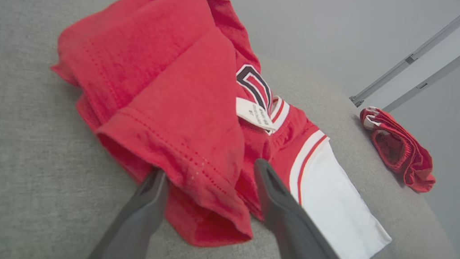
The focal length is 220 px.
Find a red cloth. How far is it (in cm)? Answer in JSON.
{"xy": [406, 157], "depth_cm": 35.1}
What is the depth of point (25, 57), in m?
0.142
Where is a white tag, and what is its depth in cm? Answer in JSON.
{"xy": [250, 111], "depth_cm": 15.1}
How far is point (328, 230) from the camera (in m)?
0.192
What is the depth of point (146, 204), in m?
0.077
